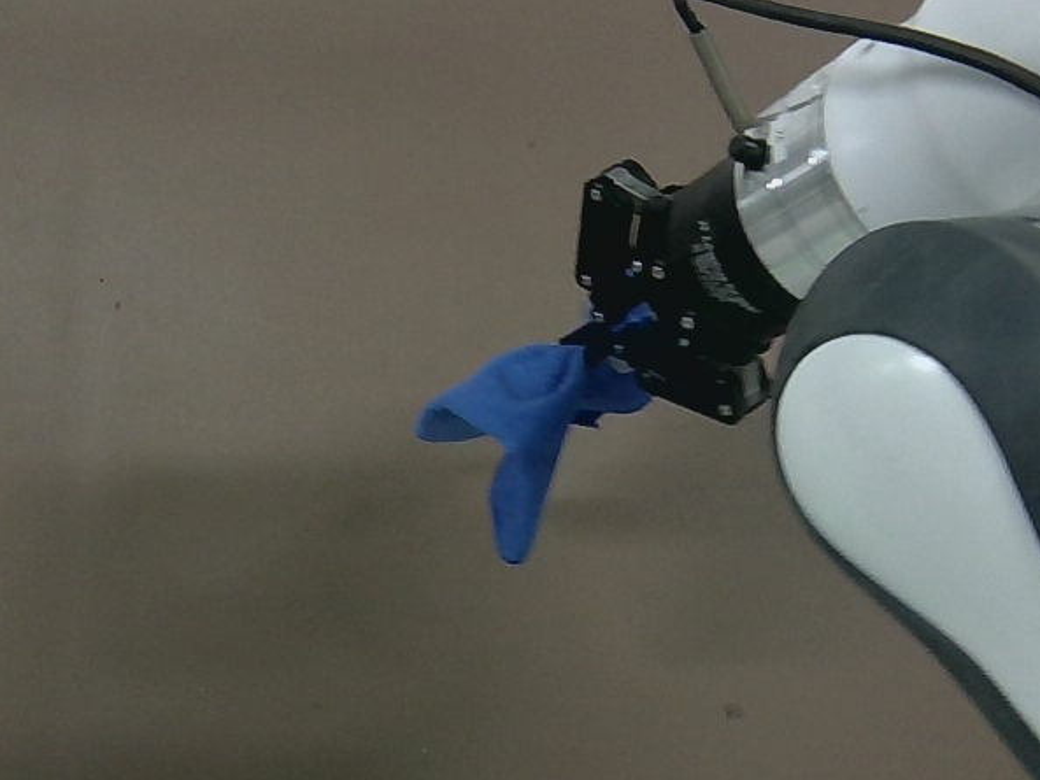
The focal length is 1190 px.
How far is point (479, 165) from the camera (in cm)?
87.6
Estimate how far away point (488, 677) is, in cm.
84.2
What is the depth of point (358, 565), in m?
0.846
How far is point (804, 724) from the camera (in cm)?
83.8
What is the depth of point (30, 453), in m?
0.847
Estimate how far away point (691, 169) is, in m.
0.873
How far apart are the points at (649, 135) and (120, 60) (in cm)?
39.3
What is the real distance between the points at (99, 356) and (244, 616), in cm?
21.3
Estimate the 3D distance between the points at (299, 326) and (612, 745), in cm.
37.2
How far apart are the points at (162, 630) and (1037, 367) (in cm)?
69.6
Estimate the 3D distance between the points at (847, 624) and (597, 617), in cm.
17.7
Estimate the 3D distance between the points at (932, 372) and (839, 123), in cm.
14.1
